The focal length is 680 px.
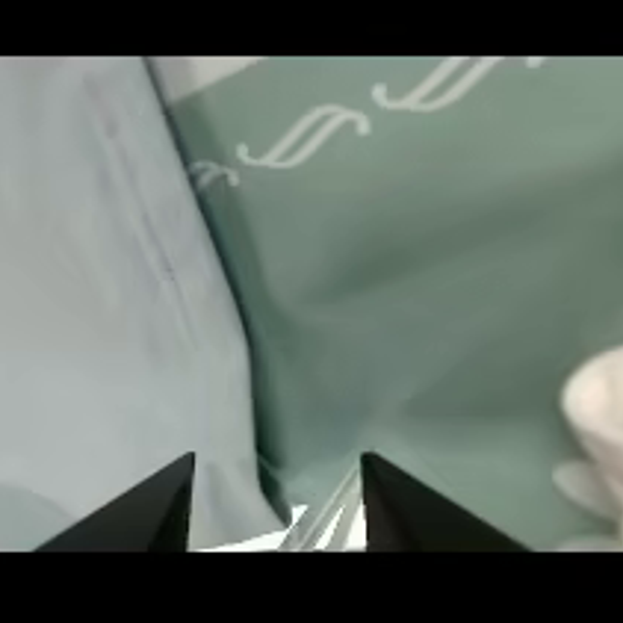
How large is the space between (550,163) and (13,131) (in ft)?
0.493

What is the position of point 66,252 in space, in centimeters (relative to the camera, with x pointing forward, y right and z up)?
(21.1, -7.8, 1.9)

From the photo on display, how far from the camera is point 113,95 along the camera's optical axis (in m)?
0.180

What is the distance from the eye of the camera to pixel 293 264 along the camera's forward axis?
7.01 inches

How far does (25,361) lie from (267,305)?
0.108m

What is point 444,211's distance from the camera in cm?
15.6

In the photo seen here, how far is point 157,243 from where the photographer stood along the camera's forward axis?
0.640 ft

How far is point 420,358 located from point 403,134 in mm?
56

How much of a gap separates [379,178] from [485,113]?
0.089 feet

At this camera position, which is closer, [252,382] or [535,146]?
[535,146]

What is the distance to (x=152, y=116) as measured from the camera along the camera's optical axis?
7.00 inches

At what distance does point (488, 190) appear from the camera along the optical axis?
0.149 meters

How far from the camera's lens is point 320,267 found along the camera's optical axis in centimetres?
17.5

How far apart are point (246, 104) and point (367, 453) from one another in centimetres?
10.0

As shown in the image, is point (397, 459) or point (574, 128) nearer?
point (574, 128)

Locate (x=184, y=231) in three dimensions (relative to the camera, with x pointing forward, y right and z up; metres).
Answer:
(0.190, -0.036, 0.023)

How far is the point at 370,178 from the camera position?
16.0 centimetres

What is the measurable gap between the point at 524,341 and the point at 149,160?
0.108m

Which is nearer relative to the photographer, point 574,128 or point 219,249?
point 574,128

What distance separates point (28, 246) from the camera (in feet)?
0.712

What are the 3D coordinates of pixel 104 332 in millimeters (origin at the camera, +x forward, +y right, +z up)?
(220, -68, -7)
